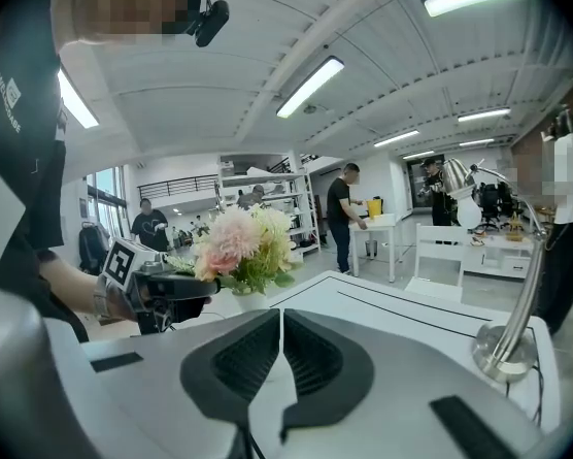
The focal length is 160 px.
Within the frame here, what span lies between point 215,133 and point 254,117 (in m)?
1.010

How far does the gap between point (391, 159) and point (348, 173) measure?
182.61 inches

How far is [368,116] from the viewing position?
2.605m

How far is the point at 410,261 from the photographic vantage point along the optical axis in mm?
2126

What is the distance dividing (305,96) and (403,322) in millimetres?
2333

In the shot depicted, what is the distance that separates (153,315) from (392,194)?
20.907 feet

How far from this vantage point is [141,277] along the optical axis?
0.157 meters

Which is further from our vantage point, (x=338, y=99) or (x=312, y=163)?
(x=312, y=163)

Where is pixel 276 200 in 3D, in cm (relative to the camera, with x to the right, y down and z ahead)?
(-21.3, -63.4, 336.7)

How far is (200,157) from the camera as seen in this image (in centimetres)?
661.9

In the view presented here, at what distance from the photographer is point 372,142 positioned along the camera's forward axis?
432.9 cm

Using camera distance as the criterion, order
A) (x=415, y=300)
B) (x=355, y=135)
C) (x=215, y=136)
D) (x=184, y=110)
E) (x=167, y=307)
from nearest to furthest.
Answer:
(x=167, y=307) < (x=415, y=300) < (x=184, y=110) < (x=215, y=136) < (x=355, y=135)

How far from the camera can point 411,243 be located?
2802 mm

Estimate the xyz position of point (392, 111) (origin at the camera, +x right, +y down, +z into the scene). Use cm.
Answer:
(229.8, -257.4, 254.9)

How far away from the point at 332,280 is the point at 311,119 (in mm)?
3386

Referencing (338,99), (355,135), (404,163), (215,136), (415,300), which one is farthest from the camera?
(404,163)

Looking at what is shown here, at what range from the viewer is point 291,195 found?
3423mm

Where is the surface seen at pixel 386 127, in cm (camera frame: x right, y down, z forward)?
(269.1, -275.3, 334.1)

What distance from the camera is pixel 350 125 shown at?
2.991 metres

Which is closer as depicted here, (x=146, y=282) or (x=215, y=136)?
(x=146, y=282)

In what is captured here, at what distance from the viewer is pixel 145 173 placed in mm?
5860

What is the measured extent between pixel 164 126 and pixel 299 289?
3.117 metres

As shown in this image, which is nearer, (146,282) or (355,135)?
(146,282)
